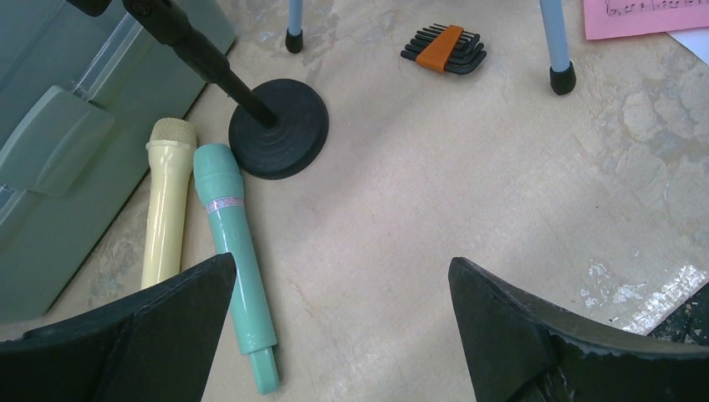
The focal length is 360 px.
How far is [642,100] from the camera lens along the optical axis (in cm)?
30.0

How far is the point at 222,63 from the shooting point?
0.273m

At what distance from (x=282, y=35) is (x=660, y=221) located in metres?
0.408

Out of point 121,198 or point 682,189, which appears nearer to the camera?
point 682,189

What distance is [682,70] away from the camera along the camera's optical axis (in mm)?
298

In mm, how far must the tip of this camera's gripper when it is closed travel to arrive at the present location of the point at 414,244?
181

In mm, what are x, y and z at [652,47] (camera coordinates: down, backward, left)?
(-134, -308, -254)

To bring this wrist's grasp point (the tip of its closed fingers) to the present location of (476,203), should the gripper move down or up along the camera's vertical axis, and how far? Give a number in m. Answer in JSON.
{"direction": "up", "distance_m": 0.024}

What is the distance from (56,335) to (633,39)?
422mm

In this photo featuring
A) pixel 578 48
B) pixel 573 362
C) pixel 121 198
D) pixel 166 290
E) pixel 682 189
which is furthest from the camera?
pixel 121 198

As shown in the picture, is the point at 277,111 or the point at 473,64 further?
the point at 277,111

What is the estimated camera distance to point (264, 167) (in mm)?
361

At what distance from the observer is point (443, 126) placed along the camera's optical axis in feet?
1.114

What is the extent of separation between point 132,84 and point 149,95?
0.023 m

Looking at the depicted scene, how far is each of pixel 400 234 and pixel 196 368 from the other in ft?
0.762

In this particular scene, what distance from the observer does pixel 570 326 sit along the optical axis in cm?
7.7

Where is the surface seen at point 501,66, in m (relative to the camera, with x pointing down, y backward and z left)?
(-0.128, -0.339, -0.135)

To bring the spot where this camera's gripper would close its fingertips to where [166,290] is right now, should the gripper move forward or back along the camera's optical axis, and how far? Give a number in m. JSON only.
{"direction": "back", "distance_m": 0.049}

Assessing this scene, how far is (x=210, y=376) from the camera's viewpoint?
337 millimetres

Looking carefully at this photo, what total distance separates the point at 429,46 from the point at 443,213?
0.164m

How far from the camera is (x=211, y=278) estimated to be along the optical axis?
0.405ft

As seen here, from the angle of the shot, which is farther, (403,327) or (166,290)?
(403,327)

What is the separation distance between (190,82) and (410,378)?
37.4 centimetres

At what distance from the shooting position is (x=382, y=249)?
1.069 ft

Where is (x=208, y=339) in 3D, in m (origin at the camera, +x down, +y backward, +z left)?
(0.046, -0.120, 0.051)

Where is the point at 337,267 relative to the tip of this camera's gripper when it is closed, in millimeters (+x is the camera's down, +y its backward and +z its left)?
(35, -184, 13)

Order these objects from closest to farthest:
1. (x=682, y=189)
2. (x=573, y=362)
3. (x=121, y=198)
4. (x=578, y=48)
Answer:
(x=573, y=362), (x=682, y=189), (x=578, y=48), (x=121, y=198)
